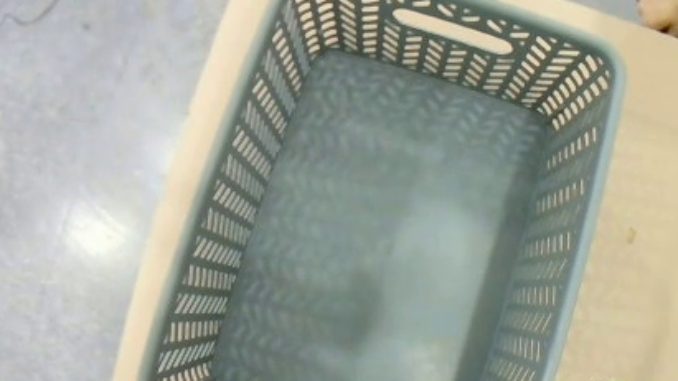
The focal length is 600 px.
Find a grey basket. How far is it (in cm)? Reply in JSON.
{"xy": [400, 192], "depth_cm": 45.7}
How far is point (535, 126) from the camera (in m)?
0.47
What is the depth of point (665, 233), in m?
0.47
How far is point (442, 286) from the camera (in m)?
0.45
